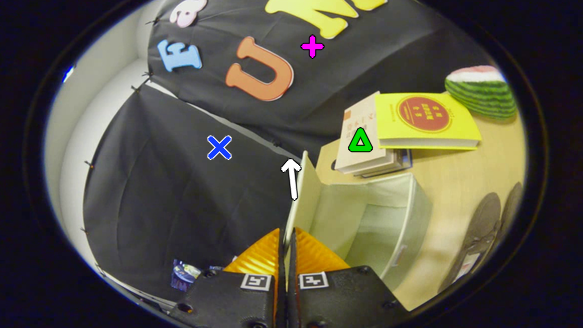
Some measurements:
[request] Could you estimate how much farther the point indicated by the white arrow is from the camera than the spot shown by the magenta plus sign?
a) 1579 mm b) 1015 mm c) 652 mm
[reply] c)
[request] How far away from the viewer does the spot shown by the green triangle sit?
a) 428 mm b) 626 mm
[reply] a)
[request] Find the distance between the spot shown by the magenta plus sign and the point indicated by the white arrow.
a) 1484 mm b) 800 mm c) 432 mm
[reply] b)
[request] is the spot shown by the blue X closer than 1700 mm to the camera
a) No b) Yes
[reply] b)
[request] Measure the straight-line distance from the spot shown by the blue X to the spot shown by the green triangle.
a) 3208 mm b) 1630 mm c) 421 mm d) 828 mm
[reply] d)
